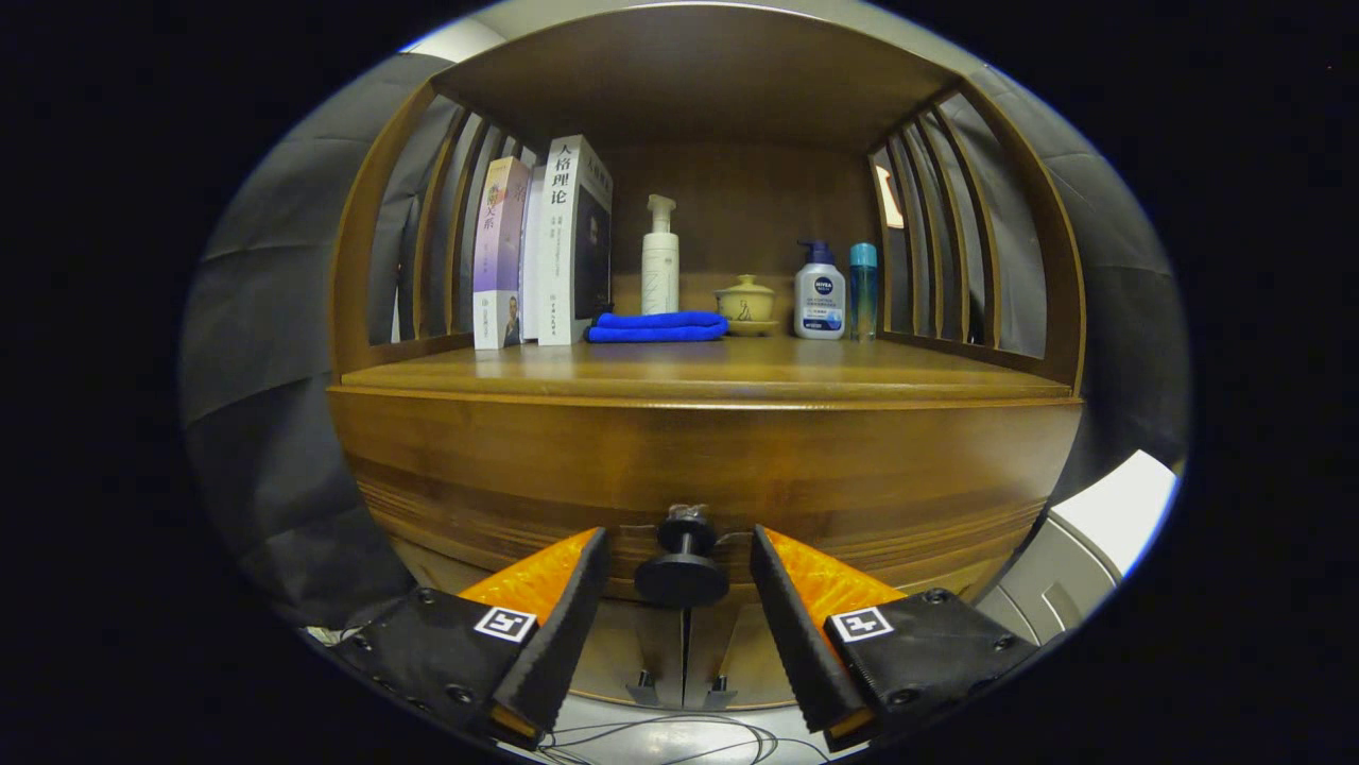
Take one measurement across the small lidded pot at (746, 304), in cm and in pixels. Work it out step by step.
Actual size ≈ 6.8 cm
Edge pixels: (717, 306), (775, 304)
Size in the image = sqrt((775 - 717)^2 + (306 - 304)^2) = 58 px
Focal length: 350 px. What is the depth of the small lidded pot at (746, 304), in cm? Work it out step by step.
Depth = focal length * actual size / size in the image = 350 * 6.8 / 58 = 41.0 cm
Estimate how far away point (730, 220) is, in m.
0.445
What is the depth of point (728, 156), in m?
0.414
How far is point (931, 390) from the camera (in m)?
0.145
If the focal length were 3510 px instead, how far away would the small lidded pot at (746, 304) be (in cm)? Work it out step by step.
Depth = focal length * actual size / size in the image = 3510 * 6.8 / 58 = 411.5 cm
